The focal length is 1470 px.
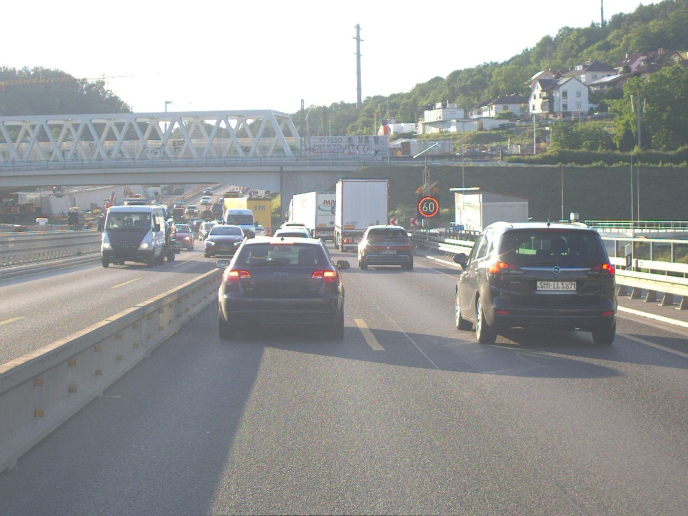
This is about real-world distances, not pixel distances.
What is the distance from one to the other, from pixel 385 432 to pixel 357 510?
307cm

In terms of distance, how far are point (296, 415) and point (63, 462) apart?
3.02m

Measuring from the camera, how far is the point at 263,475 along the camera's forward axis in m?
9.13

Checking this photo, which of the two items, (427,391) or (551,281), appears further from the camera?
(551,281)

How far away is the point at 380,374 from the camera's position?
50.8ft

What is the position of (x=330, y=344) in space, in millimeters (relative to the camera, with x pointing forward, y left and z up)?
(19519, 174, -1134)

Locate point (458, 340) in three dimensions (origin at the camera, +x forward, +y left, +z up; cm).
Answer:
(2007, -155, -112)

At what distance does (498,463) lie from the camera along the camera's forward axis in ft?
32.0

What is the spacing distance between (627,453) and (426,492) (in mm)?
2199

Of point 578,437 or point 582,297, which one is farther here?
point 582,297

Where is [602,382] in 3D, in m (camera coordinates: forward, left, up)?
(14.85, -2.60, -1.25)

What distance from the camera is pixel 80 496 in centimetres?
836

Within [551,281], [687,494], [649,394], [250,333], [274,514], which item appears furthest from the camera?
[250,333]

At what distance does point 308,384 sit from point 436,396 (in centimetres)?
155

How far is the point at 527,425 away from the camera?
1162cm

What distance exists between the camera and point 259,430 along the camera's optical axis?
11.1 meters

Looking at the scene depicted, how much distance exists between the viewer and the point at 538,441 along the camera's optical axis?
1069 centimetres

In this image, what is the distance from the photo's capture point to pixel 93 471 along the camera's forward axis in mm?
9261

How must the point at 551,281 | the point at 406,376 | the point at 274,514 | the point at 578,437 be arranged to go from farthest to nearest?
the point at 551,281 > the point at 406,376 > the point at 578,437 > the point at 274,514

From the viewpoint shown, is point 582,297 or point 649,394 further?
point 582,297

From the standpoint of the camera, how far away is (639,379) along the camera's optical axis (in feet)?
50.2

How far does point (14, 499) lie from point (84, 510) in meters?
0.46

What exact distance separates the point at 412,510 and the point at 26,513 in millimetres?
2090
